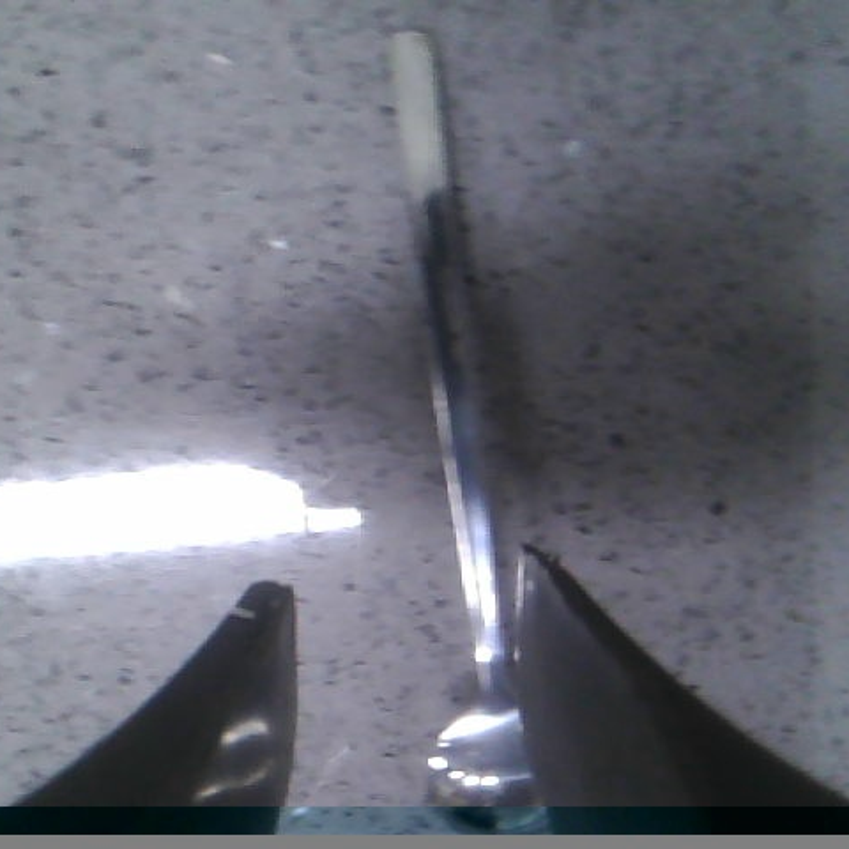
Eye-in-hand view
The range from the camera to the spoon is 201 mm.
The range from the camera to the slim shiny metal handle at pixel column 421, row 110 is 178 mm.
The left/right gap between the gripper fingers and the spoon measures 16 mm to the right.
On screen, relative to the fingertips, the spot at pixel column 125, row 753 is lower.
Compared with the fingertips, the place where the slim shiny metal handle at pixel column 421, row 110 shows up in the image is higher.
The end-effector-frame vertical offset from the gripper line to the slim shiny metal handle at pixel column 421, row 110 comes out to 64 mm up.
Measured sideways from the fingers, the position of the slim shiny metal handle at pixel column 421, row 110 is 2 mm to the right.
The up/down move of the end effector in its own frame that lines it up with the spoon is 78 mm down.
